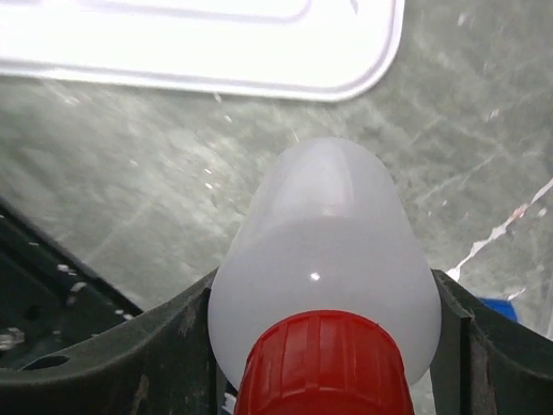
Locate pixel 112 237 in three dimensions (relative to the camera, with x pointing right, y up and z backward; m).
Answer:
(-0.085, -0.016, -0.262)

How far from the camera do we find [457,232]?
0.766 ft

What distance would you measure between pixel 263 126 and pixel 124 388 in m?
0.17

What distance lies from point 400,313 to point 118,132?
18.7cm

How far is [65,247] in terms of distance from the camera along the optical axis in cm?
26.8

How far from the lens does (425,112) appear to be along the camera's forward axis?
0.721ft

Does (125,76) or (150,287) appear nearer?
(125,76)

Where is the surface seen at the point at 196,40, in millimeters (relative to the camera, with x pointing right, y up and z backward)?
(-34, 74, -216)

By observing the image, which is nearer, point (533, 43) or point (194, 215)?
point (533, 43)

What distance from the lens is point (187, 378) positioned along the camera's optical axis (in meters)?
0.11

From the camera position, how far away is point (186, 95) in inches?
9.27

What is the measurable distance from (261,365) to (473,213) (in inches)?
6.96

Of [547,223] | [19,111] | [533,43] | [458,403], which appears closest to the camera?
[458,403]

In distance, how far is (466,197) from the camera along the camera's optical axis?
228 mm

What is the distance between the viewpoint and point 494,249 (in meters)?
0.23

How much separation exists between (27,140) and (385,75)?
0.18 metres

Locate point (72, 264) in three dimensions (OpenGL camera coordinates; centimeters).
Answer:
(-10.9, -3.1, -27.2)

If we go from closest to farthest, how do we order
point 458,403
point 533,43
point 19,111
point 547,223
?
point 458,403 < point 533,43 < point 547,223 < point 19,111

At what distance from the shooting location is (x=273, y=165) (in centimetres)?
23.4

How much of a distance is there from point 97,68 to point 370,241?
17.0cm

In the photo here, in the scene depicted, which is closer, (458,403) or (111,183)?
(458,403)

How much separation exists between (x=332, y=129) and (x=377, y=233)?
12.4cm

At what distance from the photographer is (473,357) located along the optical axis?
0.294 feet
